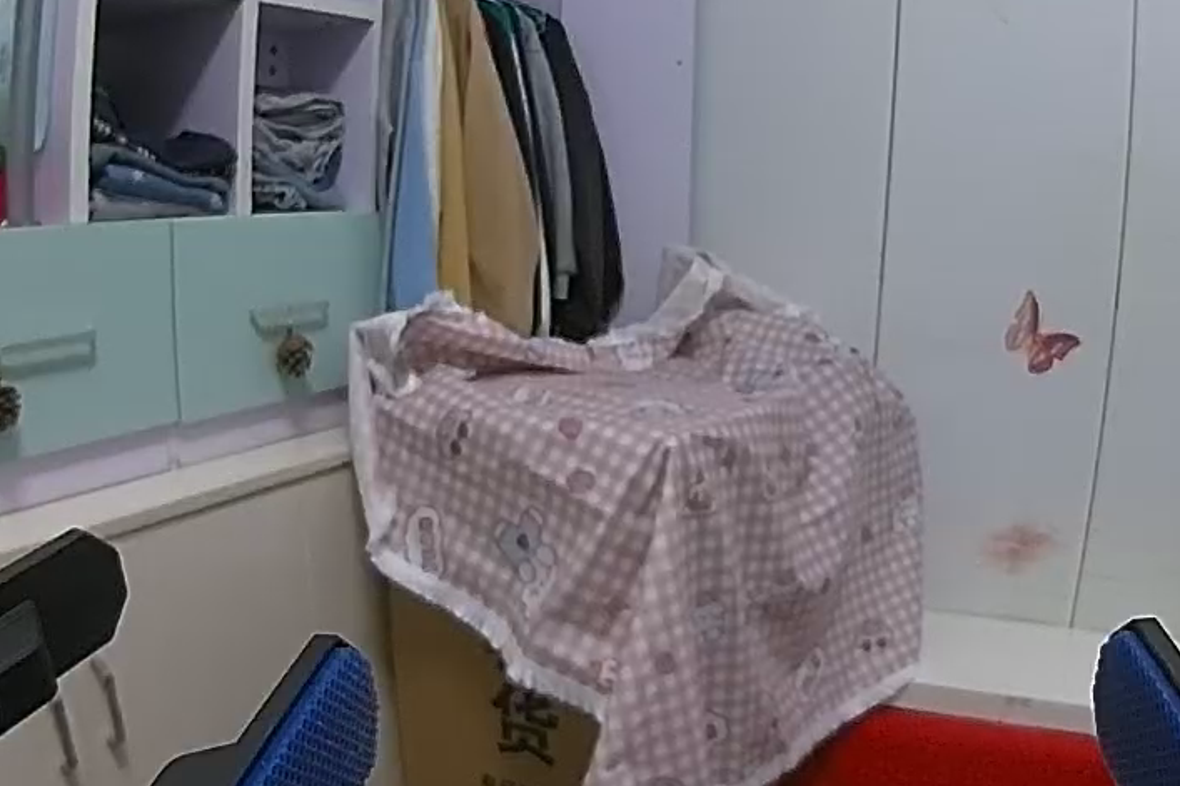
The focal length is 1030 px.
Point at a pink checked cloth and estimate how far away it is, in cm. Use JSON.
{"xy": [673, 518], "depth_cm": 107.6}
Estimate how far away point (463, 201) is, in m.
1.436
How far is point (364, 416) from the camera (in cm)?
124.2
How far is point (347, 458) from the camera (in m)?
1.242
